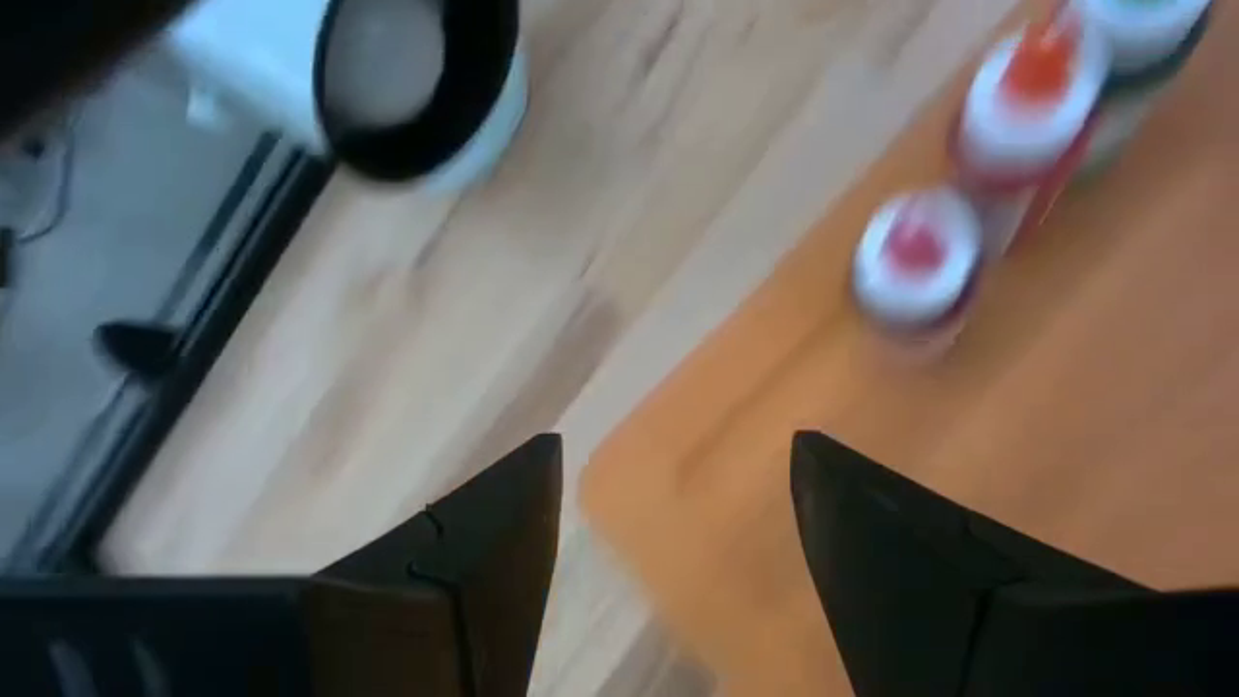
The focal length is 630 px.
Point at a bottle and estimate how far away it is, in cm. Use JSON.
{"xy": [918, 258], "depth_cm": 15.3}
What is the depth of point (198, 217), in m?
0.424
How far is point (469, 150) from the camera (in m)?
0.335
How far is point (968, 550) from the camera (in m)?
0.064
